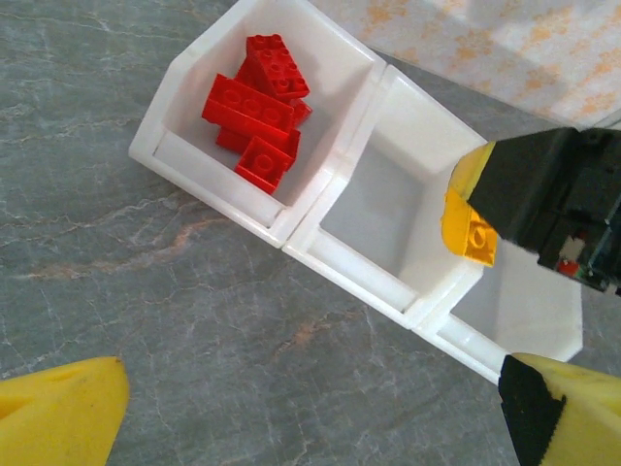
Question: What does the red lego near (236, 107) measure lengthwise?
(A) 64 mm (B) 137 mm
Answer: A

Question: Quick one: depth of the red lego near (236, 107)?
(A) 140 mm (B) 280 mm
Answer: B

